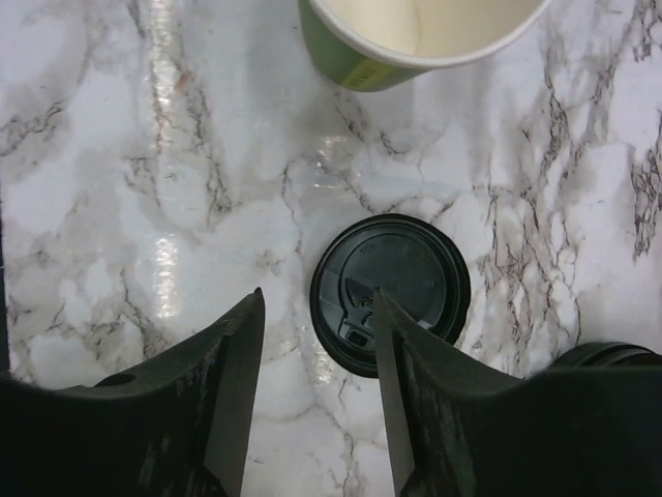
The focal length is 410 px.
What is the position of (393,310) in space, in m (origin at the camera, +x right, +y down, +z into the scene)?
(0.018, 0.018, 0.122)

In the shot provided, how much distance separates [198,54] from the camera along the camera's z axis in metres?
0.210

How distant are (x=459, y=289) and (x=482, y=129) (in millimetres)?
94

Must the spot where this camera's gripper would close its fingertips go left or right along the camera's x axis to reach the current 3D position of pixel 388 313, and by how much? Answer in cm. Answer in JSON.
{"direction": "right", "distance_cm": 2.2}

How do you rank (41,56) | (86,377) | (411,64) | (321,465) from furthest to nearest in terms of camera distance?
(321,465)
(86,377)
(41,56)
(411,64)

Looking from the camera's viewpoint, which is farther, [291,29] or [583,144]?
[583,144]

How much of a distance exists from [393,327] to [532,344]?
0.653ft

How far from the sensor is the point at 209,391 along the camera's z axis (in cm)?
8.6

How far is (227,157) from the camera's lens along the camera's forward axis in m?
0.221

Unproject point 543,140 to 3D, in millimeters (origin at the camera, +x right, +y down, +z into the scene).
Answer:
(126, -66, 241)

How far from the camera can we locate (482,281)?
25.2 cm

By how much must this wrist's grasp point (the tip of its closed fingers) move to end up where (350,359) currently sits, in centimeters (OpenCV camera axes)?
(1.6, 4.4, 8.8)

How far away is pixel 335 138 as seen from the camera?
0.226 meters

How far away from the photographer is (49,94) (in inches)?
8.05

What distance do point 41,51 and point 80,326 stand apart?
0.475ft

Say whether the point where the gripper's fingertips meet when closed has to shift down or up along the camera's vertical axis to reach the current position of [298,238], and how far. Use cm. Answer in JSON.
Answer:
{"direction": "up", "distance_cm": 2.6}

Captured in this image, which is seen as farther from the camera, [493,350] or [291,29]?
[493,350]

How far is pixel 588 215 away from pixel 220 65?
0.236 meters

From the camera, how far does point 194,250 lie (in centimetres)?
22.7

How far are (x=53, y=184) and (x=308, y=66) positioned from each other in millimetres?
149

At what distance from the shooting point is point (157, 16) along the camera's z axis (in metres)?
0.204

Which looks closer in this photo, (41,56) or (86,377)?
(41,56)

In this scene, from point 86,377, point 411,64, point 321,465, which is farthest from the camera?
point 321,465

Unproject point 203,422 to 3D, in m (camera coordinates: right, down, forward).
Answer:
(-0.027, 0.035, 0.082)

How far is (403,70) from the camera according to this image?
0.144 metres

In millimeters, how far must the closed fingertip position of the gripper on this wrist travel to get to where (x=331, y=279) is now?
85

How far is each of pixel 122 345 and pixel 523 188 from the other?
0.833ft
